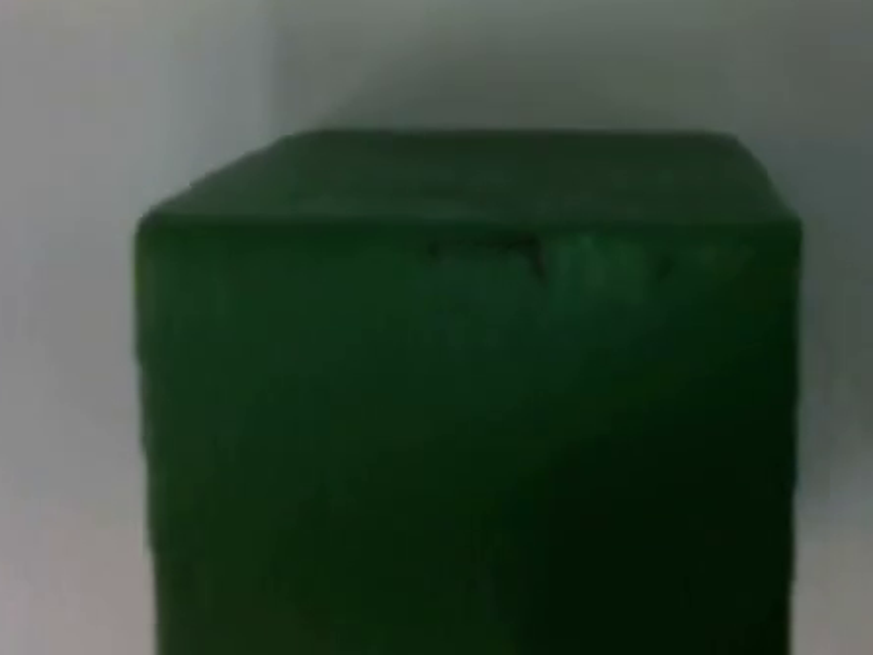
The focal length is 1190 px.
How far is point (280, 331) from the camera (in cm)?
8.8
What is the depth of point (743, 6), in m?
0.132
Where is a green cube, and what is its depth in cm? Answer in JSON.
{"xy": [473, 392], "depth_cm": 8.7}
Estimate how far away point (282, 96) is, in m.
0.137
